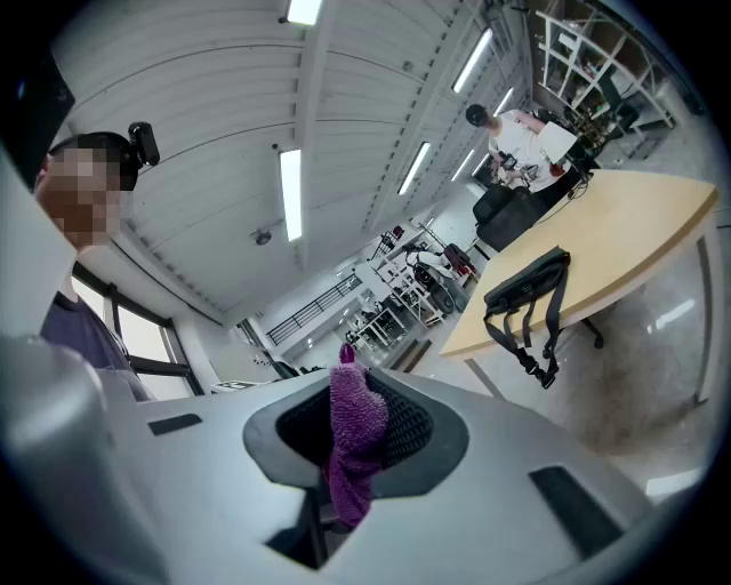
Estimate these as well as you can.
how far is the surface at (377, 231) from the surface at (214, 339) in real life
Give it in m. Taking depth into account, the surface at (214, 339) and the surface at (377, 231) are 4.18 m apart.
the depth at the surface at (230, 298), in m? The surface at (230, 298) appears at a camera distance of 2.74 m.
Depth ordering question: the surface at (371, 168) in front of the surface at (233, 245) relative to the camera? nope
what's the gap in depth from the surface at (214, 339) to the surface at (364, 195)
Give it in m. Depth-wise, the surface at (364, 195) exceeds the surface at (214, 339) by 1.05 m.
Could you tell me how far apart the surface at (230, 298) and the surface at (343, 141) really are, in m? The surface at (343, 141) lies at a distance from the surface at (230, 298) of about 3.19 m.
